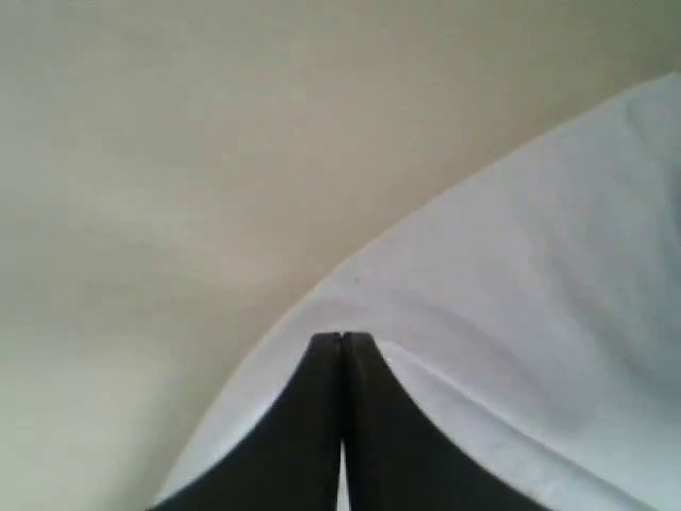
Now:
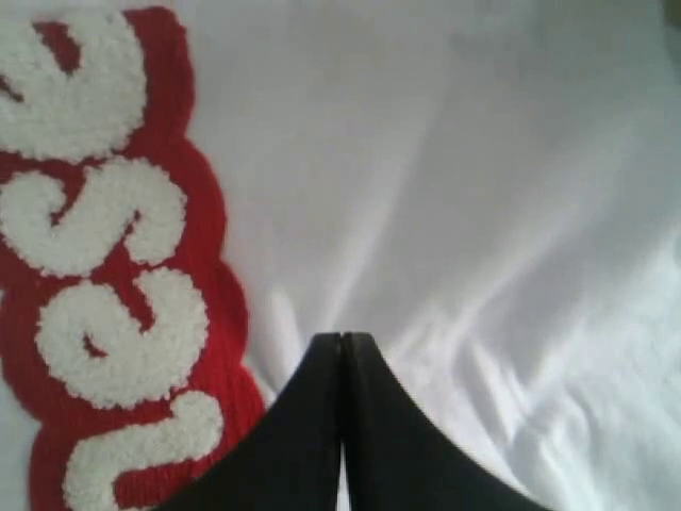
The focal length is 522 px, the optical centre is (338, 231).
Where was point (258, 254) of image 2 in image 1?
out of view
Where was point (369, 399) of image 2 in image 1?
on the gripper
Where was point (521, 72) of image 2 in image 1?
out of view
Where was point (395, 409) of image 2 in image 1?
on the gripper
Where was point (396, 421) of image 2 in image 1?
on the gripper
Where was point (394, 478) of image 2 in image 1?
on the gripper
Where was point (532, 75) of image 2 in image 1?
out of view
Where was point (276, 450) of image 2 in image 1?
on the gripper
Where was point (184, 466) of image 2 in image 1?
out of view
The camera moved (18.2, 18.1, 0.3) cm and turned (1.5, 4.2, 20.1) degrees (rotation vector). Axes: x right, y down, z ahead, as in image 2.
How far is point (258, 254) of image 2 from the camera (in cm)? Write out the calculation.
In image 1: out of view, so can't triangulate
Depth by eye ≈ 15.2 cm
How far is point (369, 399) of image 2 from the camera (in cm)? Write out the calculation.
In image 1: it moves with the camera, so can't triangulate
Depth by eye ≈ 8.7 cm
